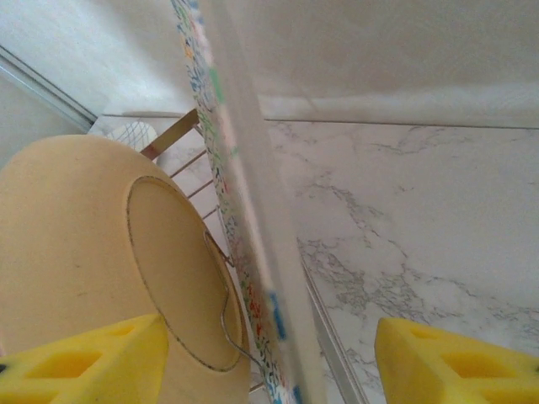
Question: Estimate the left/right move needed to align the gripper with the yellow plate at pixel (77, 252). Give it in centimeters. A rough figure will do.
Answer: Estimate: 7cm to the left.

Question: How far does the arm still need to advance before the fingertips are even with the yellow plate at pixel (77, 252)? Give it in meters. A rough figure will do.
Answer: I'd say 0.03m.

